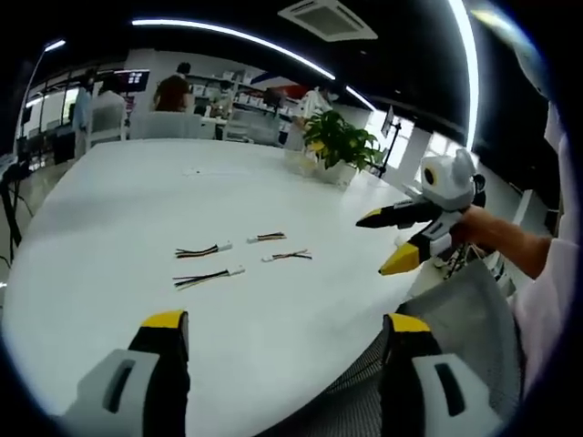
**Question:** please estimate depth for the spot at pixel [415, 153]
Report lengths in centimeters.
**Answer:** Its depth is about 420.7 centimeters.

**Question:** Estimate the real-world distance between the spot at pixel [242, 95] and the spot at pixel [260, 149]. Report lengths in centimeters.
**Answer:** I get 438.0 centimeters.

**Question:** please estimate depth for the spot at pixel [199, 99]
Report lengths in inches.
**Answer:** Roughly 144.0 inches from the viewpoint.

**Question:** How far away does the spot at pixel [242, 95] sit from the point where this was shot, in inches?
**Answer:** The camera is 161.6 inches from the spot at pixel [242, 95].

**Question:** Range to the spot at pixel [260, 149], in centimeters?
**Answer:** It's about 109.3 centimeters away.

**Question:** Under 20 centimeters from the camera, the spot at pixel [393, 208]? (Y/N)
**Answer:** N

